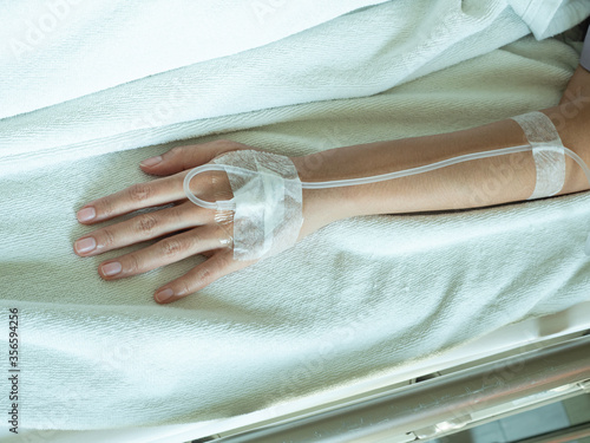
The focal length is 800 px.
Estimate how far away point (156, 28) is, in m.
0.572
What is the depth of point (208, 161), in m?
0.602
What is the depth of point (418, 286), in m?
0.622
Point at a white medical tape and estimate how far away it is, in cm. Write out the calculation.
Pixel: (263, 202)
Edge pixels: (257, 151), (270, 255)
Apparent size = sqrt((270 - 257)^2 + (255 - 151)^2) = 105 px
Real size ≈ 7.6 cm
Depth = focal length * real size / apparent size = 800 * 7.6 / 105 = 57.9 cm
